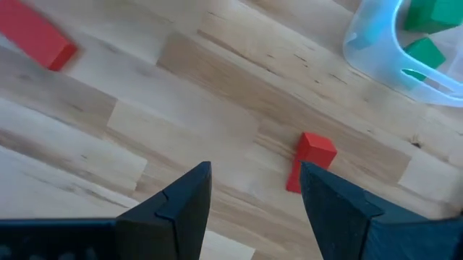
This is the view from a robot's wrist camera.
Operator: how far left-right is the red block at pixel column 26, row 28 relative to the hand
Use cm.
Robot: Roughly 19.3 centimeters to the left.
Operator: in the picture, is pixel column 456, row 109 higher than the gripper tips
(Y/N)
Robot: Y.
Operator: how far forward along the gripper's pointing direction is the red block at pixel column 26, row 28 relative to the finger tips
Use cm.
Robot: Estimated 12.4 centimeters.
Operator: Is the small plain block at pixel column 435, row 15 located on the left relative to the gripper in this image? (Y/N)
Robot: N
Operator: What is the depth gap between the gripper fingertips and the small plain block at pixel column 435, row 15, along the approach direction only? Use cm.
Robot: I'd say 13.3 centimeters.
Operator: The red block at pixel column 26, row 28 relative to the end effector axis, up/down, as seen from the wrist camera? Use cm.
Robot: Roughly 6.8 centimeters up.
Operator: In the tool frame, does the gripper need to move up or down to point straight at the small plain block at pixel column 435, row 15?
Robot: The gripper should go up.
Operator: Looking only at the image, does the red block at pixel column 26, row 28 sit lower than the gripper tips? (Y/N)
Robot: N.
